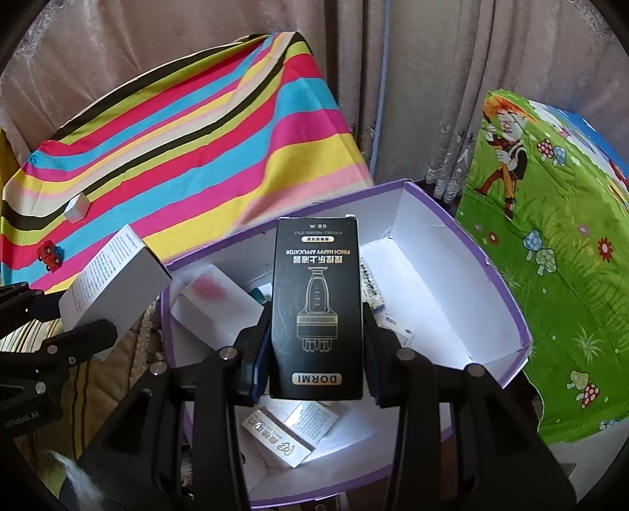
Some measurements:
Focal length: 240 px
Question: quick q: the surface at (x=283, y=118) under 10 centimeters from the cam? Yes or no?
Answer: no

